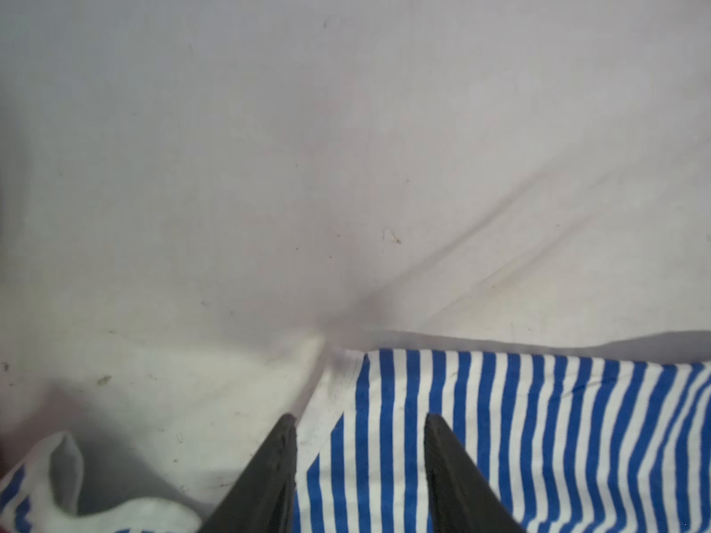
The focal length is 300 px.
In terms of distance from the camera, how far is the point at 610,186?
10.3cm

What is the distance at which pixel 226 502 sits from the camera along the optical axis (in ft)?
0.210

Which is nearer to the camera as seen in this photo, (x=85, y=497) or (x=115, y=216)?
(x=115, y=216)

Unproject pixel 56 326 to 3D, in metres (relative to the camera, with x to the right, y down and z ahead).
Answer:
(-0.109, 0.021, 0.113)

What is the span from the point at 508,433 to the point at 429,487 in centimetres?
5.2

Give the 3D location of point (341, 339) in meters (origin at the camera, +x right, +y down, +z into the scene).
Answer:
(-0.005, 0.026, 0.114)

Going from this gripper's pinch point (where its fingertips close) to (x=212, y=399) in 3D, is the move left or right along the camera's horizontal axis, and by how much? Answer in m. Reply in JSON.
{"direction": "left", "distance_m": 0.057}

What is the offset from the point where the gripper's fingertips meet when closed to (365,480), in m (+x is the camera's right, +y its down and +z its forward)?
(0.002, 0.033, 0.030)

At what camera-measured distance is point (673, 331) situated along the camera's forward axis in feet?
0.372

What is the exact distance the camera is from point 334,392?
4.63 inches

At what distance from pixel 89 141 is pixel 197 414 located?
98 mm

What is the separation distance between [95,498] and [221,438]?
0.194 feet

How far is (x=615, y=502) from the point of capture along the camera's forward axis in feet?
0.414

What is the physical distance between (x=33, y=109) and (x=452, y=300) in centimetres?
15.3

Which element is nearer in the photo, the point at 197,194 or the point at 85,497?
the point at 197,194

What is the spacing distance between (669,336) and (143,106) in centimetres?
20.6

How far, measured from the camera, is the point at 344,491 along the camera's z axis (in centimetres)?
12.6

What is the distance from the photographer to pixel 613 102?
0.098 meters

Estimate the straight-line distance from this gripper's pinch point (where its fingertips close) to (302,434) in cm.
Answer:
3.7

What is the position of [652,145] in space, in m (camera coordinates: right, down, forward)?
(0.103, -0.039, 0.100)

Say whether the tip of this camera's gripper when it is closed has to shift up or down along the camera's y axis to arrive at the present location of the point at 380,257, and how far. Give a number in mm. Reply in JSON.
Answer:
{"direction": "up", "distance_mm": 53}

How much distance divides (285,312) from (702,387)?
0.550ft

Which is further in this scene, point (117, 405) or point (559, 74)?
point (117, 405)

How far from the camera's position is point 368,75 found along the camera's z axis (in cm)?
9.7

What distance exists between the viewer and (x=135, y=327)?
0.113m
